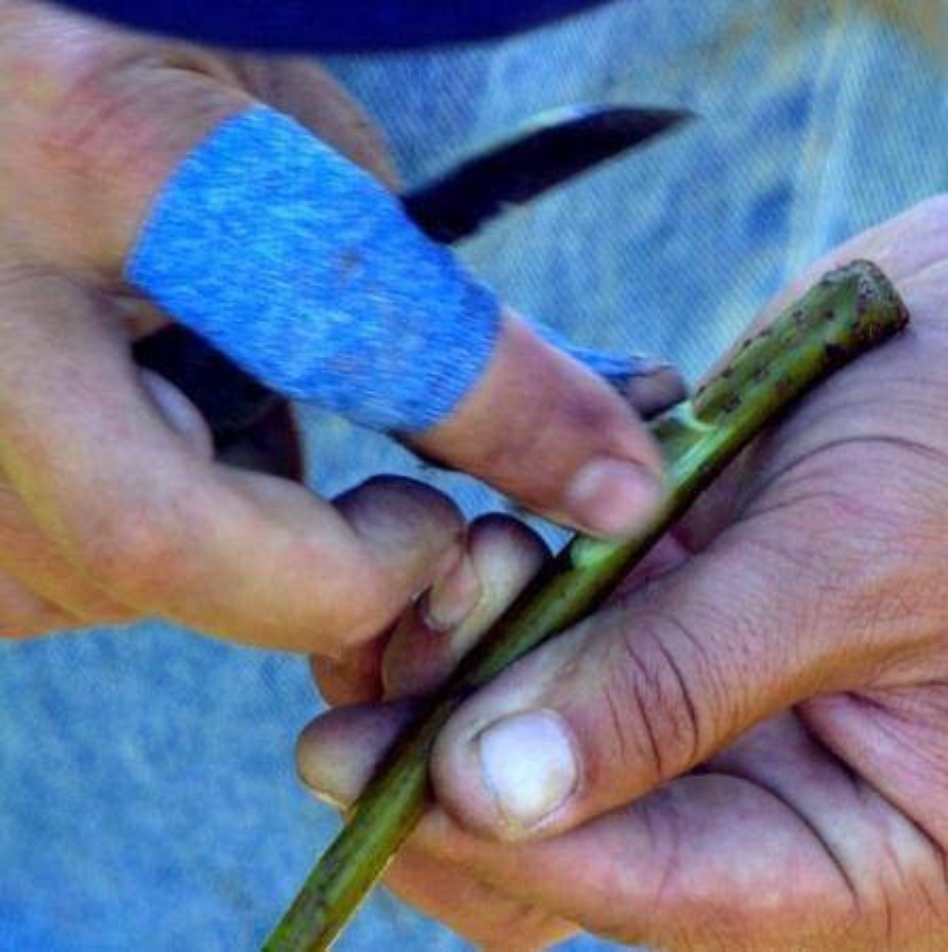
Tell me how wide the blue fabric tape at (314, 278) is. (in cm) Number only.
2.8
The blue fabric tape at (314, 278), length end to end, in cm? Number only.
4.6
